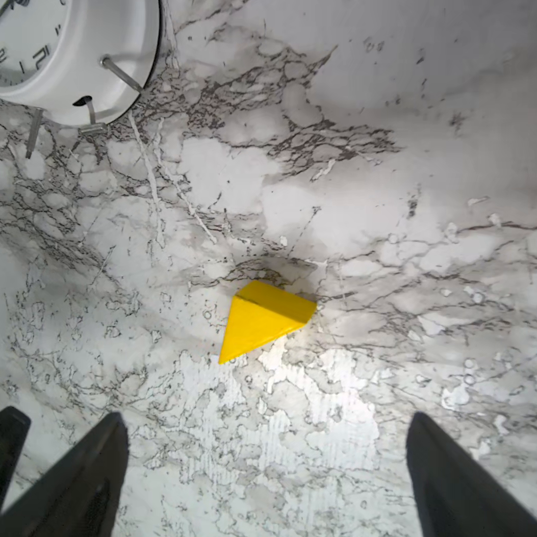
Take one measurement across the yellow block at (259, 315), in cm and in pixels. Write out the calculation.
Real span ≈ 3.1 cm
Edges: (245, 286), (271, 341)
Span in pixels = √((271 − 245)² + (341 − 286)²) = 61 px
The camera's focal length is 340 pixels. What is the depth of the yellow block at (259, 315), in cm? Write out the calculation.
Depth = focal length × real span ÷ span in pixels = 340 × 3.1 ÷ 61 = 17.3 cm
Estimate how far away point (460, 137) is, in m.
0.16
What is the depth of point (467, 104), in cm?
15.7
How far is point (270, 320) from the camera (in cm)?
17.5
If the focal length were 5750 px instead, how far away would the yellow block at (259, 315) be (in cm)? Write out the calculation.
Depth = focal length × real span ÷ span in pixels = 5750 × 3.1 ÷ 61 = 292.2 cm
